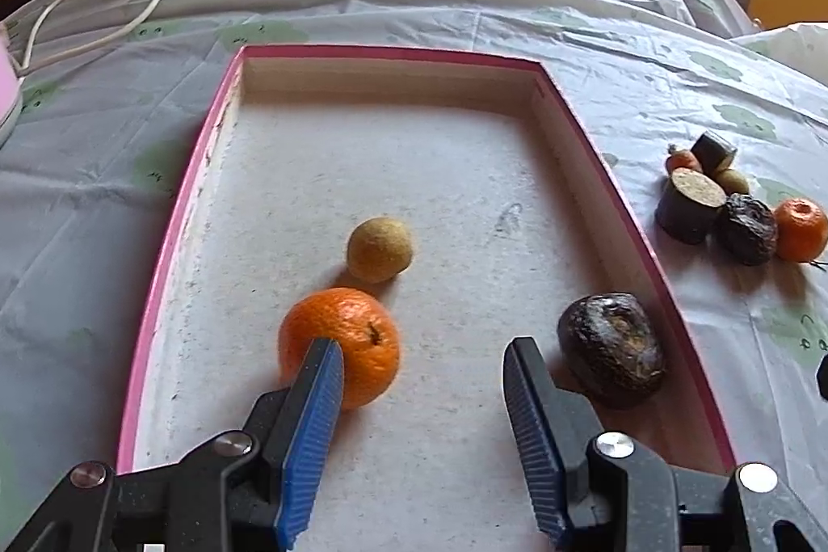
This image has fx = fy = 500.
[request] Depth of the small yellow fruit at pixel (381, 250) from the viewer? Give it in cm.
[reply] 18.5 centimetres
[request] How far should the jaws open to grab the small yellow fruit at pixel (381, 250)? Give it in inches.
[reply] 1.0 inches
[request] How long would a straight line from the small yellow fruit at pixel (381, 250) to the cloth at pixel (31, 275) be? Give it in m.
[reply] 0.171 metres
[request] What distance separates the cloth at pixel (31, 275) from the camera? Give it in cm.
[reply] 18.1 centimetres
